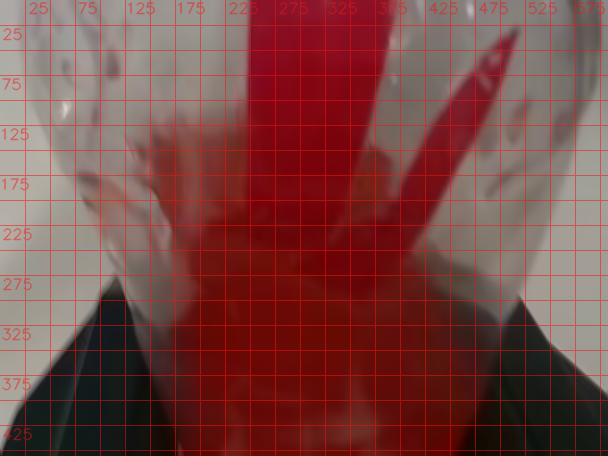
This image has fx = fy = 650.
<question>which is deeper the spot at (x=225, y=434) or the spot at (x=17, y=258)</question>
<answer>The spot at (x=17, y=258)</answer>
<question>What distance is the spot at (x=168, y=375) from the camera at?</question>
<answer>66mm</answer>
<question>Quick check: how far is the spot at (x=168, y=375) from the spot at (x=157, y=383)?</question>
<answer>3mm</answer>
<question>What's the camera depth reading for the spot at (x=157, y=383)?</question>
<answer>68mm</answer>
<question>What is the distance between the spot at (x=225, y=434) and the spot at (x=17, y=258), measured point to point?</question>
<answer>137mm</answer>
